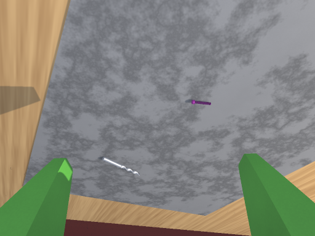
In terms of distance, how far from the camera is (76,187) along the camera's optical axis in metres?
0.37

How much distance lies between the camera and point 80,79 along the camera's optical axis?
0.20m

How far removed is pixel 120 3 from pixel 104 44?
1.38 inches

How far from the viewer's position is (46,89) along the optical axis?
0.689ft

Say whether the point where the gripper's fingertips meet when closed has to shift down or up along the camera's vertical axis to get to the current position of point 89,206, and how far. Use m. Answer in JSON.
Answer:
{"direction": "down", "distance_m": 0.147}

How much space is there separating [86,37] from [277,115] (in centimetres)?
21.9

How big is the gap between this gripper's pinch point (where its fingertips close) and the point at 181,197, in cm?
31.0

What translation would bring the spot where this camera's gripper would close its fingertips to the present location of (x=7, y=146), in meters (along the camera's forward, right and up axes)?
(0.137, -0.187, -0.008)

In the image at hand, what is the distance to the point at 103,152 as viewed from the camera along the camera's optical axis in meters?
0.29

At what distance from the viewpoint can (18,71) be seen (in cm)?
19.4

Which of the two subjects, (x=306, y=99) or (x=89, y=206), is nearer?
(x=306, y=99)

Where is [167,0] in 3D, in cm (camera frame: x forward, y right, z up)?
(15.4, 0.7, 8.3)

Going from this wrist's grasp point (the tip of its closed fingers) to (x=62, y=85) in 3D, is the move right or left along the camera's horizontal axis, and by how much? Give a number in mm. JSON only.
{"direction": "left", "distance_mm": 88}

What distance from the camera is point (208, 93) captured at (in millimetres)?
221

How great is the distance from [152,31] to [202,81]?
0.07 meters

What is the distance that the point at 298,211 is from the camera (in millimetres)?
97

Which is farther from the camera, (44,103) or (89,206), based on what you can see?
(89,206)

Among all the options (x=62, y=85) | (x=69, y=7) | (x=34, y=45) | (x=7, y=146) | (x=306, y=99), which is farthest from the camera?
(x=7, y=146)

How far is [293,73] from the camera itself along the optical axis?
20.7 cm

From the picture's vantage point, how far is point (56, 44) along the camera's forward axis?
176 millimetres

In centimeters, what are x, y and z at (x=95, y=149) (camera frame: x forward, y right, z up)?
(28.5, -8.1, -4.1)

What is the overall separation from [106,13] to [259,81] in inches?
5.99

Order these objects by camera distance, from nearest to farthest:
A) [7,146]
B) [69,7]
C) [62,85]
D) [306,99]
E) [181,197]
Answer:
[69,7] < [62,85] < [306,99] < [7,146] < [181,197]

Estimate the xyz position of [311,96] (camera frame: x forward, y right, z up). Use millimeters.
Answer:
(232, 163, 22)

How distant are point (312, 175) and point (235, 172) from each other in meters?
0.14

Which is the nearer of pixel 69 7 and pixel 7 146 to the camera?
pixel 69 7

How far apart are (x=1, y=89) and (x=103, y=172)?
0.18m
